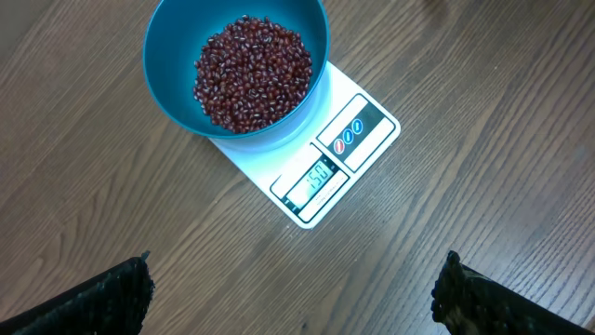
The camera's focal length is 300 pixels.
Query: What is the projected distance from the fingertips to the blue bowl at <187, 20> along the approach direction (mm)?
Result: 265 millimeters
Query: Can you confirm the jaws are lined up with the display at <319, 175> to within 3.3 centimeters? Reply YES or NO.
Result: NO
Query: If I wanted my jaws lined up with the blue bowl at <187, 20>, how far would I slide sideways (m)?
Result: left: 0.112 meters
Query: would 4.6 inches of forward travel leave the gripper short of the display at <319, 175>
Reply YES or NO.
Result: YES
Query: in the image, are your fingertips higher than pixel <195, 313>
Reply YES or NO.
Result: YES
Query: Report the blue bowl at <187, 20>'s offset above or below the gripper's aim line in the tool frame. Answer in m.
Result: up: 0.073 meters
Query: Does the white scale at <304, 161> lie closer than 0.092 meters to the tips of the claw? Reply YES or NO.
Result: NO
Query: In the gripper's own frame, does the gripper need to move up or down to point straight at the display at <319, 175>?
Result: down
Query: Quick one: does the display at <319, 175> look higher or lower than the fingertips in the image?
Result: higher
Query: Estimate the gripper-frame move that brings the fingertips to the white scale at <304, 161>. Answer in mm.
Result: right: 6 millimeters, down: 63 millimeters, forward: 221 millimeters
